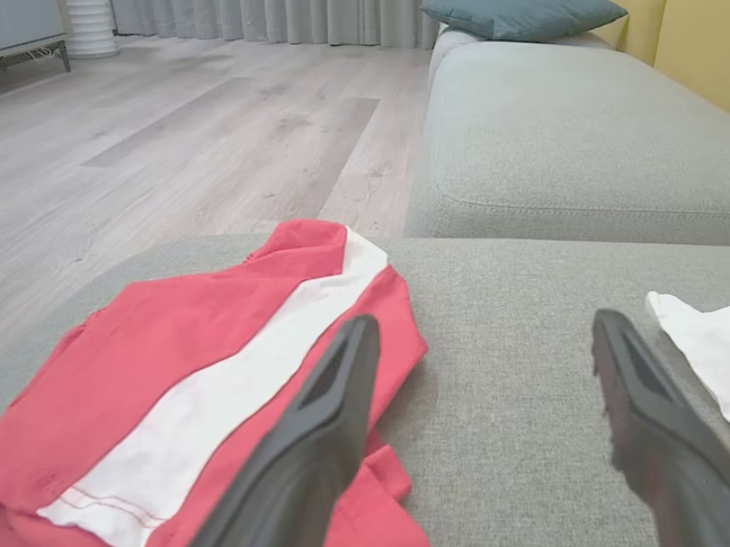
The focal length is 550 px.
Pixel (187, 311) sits 12 in from the camera.
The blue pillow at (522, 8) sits 60 in from the camera.
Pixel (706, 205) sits 22 in from the camera.
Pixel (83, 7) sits 118 in from the camera.
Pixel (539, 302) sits 13 in from the camera.
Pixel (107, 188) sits 61 in from the camera.
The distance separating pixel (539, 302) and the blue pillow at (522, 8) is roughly 57 in.
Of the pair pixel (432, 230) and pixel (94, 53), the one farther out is pixel (94, 53).
